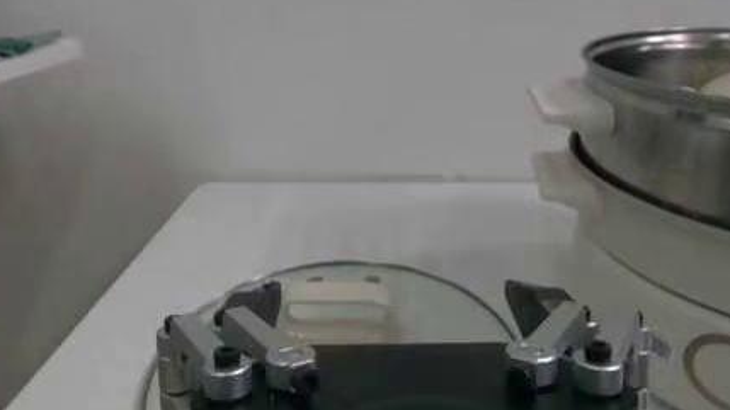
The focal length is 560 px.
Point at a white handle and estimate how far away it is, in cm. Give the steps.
Position in the image: (570, 106)
Edges: (535, 105), (610, 105)
Apparent span = 610 - 535 = 75 px
Physical span ≈ 4.9 cm
Depth = focal length × physical span / apparent span = 560 × 4.9 / 75 = 36.6 cm
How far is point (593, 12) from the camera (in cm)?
66.7
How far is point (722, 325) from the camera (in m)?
0.328
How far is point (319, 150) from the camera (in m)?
0.759
